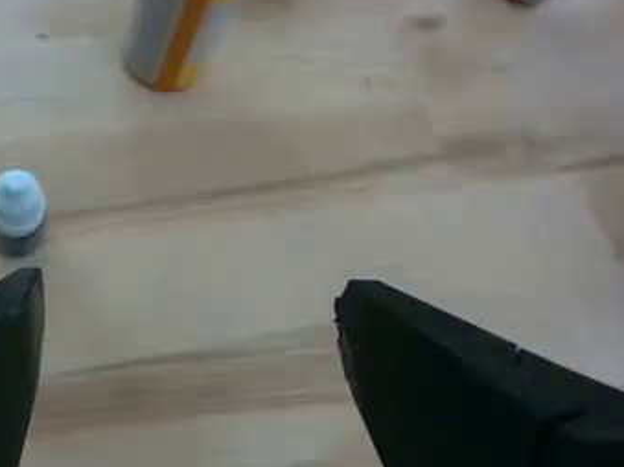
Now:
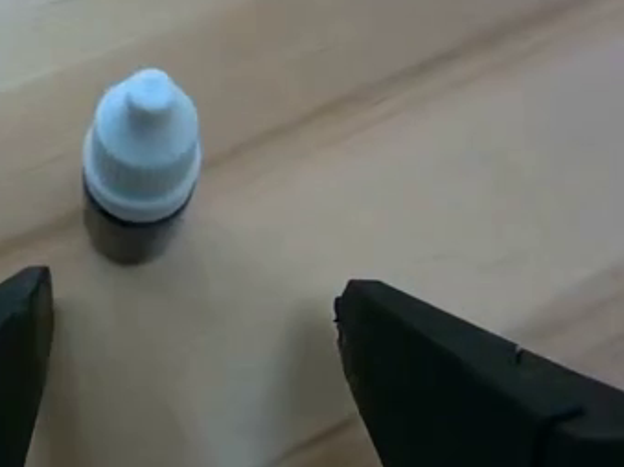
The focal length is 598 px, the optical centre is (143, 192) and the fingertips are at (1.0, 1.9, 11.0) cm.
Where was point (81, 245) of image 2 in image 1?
out of view
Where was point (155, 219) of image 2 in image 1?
[15, 237]
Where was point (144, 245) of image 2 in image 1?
[19, 249]
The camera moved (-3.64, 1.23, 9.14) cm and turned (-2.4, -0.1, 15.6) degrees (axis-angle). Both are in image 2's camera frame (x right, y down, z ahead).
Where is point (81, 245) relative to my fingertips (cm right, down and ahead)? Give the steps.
In image 1: out of view, so can't triangulate
Estimated depth ≈ 11.4 cm
Right of the camera = (x − centre x) × depth ÷ focal length = (81 − 143) × 11.4 ÷ 598 = -1.2 cm
Down from the camera = (y − centre y) × depth ÷ focal length = (245 − 192) × 11.4 ÷ 598 = 1.0 cm
From the fingertips = (right, down, depth) − fingertips = (-1.2, 1.0, 11.4) − (1.0, 1.9, 11.0) = (-2.2, -0.9, 0.4) cm
Between the fingers? maybe
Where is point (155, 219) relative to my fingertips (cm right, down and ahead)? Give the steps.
In image 1: (15, 237)
Lens distortion: small
With the camera's turn undone = (15, 237) rotated by (2.4, 0.1, -15.6) degrees = (30, 245)
Shift in x = 30 − 155 = -125 px
Pixels from centre = 30 − 143 = -113 px
Depth = (focal length × move right − pixels from centre × move ahead) ÷ shift = (598 × (-3.64) − (-113) × 9.14) ÷ (-125) = (-2176.72 − (-1032.82)) ÷ (-125) = -1143.9 ÷ (-125) = 9.2 cm
Right of the camera = (x − centre x) × depth ÷ focal length = (155 − 143) × 9.2 ÷ 598 = 0.2 cm
Down from the camera = (y − centre y) × depth ÷ focal length = (219 − 192) × 9.2 ÷ 598 = 0.4 cm
From the fingertips = (right, down, depth) − fingertips = (0.2, 0.4, 9.2) − (1.0, 1.9, 11.0) = (-0.8, -1.5, -1.8) cm
Between the fingers? no
